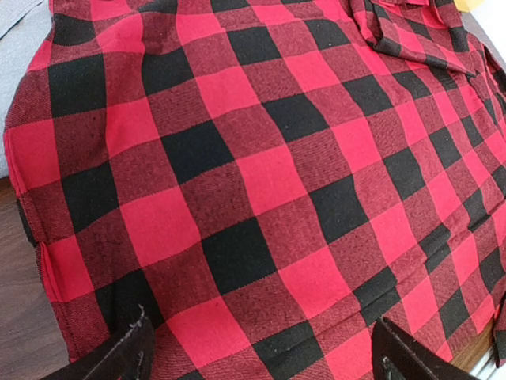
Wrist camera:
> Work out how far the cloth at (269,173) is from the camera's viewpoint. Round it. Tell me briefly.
Somewhere near 7 inches.
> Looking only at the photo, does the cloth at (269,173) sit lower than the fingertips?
No.
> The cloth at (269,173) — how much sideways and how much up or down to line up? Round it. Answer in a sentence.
Shift it 0 inches right and 1 inch up.
